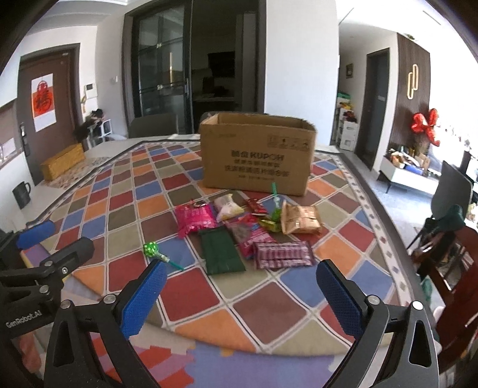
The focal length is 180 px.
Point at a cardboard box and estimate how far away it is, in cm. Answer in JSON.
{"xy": [248, 151], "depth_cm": 35.0}
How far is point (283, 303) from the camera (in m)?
0.199
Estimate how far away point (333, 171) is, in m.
0.520
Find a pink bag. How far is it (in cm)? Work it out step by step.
Pixel: (193, 217)
Endpoints: (177, 223), (211, 211)
Size in pixels = √((211 - 177)² + (223 - 211)²) = 36 px
True size ≈ 6.2 cm
Depth = focal length · true size / size in pixels = 180 · 6.2 / 36 = 31.0 cm
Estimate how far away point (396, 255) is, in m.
0.243
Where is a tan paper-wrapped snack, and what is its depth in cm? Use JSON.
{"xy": [298, 218], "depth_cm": 28.1}
